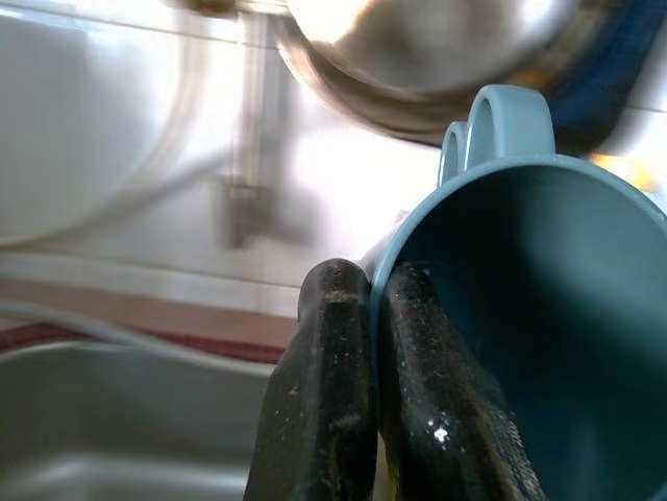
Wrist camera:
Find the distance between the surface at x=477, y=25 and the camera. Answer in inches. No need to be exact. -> The depth is 12 in.
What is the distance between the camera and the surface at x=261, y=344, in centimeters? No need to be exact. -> Close to 41 cm.
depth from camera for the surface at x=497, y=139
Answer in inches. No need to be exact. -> Depth: 3 in.
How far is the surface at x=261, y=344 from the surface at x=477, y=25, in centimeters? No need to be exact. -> approx 33 cm
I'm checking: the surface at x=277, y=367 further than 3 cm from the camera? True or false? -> true
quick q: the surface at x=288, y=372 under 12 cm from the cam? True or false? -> true
